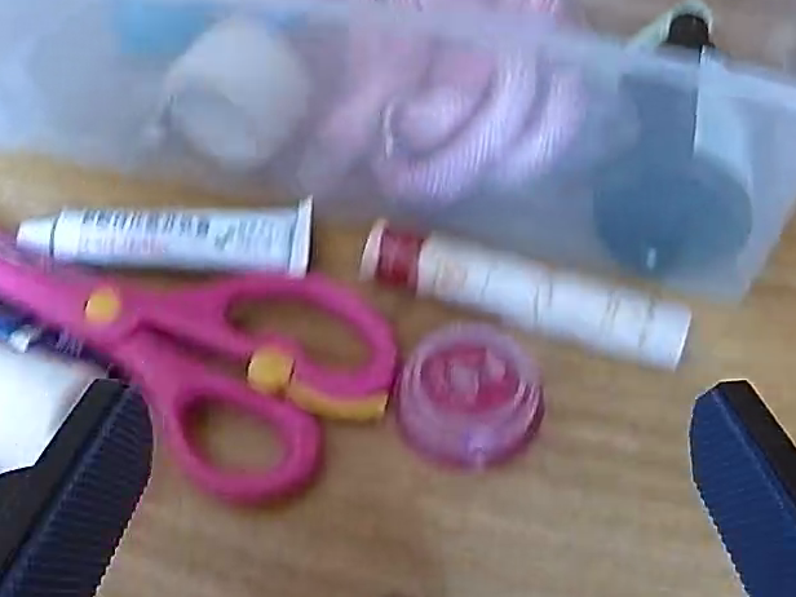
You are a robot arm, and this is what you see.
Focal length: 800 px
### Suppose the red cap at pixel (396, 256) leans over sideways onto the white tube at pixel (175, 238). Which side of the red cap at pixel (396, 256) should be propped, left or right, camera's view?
Left

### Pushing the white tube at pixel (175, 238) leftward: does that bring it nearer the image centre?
No

